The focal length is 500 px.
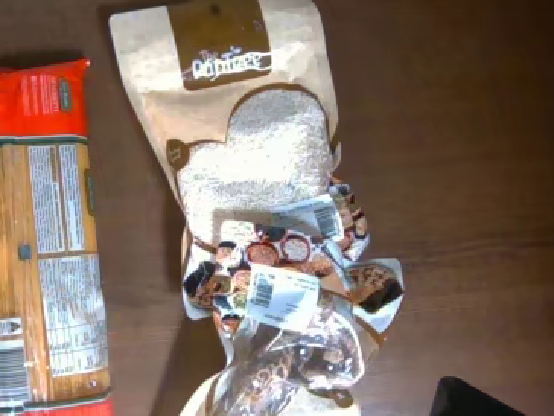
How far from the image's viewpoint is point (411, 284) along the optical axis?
42.8cm

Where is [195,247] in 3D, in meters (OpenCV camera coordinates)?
(-0.059, 0.028, 0.351)

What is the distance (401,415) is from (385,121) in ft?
0.786

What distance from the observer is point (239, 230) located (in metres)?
0.349

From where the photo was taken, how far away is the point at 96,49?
36.7cm

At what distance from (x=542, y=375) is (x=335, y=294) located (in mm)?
219

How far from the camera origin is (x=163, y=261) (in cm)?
36.9

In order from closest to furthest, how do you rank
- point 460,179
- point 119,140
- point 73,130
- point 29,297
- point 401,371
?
point 29,297, point 73,130, point 119,140, point 401,371, point 460,179

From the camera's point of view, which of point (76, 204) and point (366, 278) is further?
point (366, 278)

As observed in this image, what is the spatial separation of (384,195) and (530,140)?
0.146 metres

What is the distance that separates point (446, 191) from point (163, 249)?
24.2cm

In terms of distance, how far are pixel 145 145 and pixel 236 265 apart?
11.7 cm

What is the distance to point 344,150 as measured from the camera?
0.421m

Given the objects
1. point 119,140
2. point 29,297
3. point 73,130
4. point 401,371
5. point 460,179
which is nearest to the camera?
point 29,297

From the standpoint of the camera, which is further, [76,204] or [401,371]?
[401,371]

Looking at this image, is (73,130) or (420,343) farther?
(420,343)

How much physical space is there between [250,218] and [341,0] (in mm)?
208

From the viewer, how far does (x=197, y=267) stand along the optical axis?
1.154ft

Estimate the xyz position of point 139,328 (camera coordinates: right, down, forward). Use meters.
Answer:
(-0.104, 0.091, 0.360)

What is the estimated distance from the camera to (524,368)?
452 millimetres

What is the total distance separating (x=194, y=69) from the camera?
37.0 cm

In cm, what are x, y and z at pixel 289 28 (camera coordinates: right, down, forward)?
(0.8, -13.7, 38.7)

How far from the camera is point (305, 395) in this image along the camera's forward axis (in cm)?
36.0
